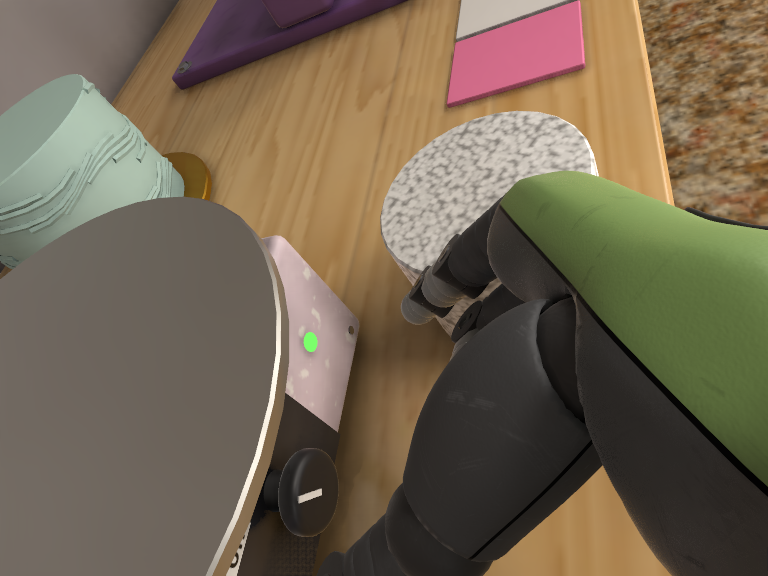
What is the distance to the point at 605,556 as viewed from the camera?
8.53 inches

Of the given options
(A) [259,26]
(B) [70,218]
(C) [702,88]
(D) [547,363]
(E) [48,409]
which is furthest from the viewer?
(C) [702,88]

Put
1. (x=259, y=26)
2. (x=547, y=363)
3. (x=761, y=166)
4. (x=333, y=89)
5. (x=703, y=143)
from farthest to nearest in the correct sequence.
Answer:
1. (x=703, y=143)
2. (x=761, y=166)
3. (x=259, y=26)
4. (x=333, y=89)
5. (x=547, y=363)

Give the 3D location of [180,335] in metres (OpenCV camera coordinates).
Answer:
(-0.085, 0.020, 0.235)

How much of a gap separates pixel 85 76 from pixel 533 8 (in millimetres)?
615

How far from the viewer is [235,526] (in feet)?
0.561

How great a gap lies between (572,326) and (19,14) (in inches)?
33.18

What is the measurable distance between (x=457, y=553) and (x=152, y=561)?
12.0 cm

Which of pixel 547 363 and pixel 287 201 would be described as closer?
pixel 547 363

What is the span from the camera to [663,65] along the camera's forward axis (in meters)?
1.602

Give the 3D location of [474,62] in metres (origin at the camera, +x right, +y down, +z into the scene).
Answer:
(0.070, -0.175, 0.438)

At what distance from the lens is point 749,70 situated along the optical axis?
57.23 inches

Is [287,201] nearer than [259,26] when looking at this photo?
Yes

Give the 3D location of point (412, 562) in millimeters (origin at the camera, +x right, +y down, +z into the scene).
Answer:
(5, 50, 103)

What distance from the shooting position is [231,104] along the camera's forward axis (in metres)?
0.608

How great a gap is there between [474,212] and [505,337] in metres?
0.161

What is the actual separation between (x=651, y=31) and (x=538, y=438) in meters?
1.970

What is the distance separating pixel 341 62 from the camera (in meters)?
0.549

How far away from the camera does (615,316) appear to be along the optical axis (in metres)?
0.074

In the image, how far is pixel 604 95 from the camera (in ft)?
1.182

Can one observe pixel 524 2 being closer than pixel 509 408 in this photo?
No

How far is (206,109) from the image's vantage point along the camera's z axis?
63.0 cm

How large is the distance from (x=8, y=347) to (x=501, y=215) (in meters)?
0.282
